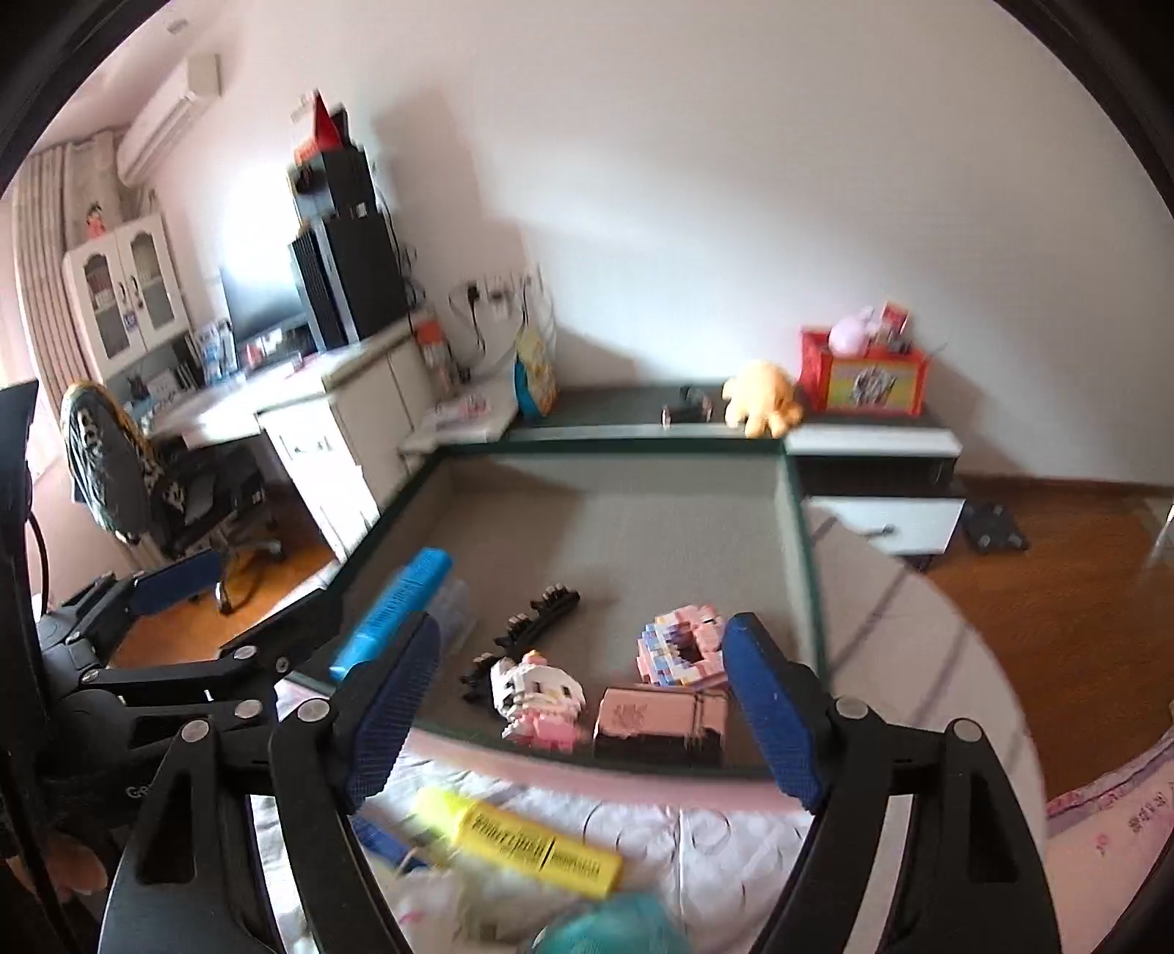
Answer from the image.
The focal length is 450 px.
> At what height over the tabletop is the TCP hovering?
I'd estimate 0.108m.
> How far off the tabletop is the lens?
The camera is at 0.215m.
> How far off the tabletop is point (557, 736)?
It's 0.032m up.
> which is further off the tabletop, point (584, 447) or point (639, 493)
Point (584, 447) is higher.
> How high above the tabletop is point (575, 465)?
It's 0.027m up.
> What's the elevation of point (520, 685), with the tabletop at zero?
It's 0.030m up.
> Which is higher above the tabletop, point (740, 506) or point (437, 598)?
It's point (437, 598).
